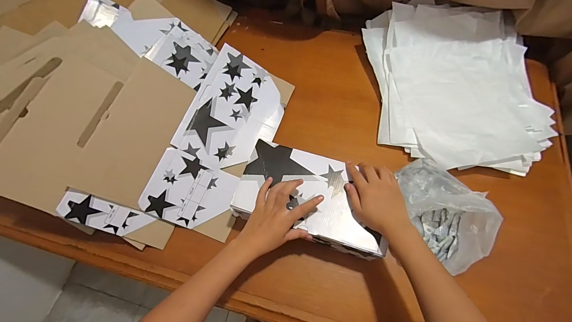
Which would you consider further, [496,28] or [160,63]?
[496,28]

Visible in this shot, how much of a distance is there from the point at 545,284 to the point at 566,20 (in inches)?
22.84

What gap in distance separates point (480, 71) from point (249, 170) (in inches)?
24.73

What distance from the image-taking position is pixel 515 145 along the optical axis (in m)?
0.540

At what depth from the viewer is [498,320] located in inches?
19.65

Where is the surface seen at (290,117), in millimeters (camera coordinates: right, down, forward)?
(11, -109, 651)

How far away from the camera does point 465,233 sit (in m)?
0.470

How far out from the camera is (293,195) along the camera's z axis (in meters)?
0.483

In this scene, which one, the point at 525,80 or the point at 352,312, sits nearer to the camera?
the point at 352,312

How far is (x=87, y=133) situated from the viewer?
18.21 inches

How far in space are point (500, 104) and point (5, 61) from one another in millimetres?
1037

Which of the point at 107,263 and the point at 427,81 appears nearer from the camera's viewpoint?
the point at 107,263

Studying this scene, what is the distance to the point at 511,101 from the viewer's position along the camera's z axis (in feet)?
1.982

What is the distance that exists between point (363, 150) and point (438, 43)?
1.168 feet

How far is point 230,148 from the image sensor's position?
0.606 meters

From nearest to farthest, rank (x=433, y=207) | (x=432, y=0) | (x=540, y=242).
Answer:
1. (x=433, y=207)
2. (x=540, y=242)
3. (x=432, y=0)

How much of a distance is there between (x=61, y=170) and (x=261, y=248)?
16.28 inches

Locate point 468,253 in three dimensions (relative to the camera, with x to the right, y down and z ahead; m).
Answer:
(0.320, 0.161, 0.456)

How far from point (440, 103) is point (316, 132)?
1.002ft

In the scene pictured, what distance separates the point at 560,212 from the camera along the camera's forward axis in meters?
0.526

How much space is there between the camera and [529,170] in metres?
0.567

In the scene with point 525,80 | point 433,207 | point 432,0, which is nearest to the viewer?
point 433,207

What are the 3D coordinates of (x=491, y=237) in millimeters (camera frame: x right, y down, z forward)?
(345, 128, 436)
